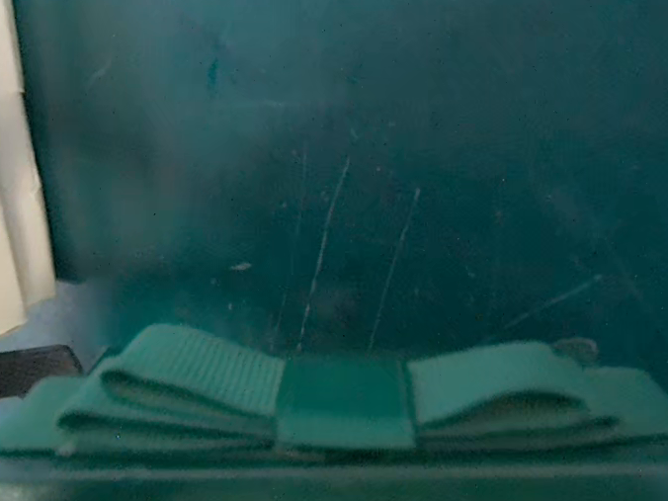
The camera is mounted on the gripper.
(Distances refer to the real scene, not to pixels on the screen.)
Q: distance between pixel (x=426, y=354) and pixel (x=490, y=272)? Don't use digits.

two centimetres

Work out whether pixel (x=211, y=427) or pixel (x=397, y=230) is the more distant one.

pixel (x=397, y=230)

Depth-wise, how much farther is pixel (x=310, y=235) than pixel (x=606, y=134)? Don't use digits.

three centimetres

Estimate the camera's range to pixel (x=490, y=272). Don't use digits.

twelve centimetres

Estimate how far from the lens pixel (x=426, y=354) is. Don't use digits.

thirteen centimetres

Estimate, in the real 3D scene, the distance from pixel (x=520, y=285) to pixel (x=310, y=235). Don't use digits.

four centimetres

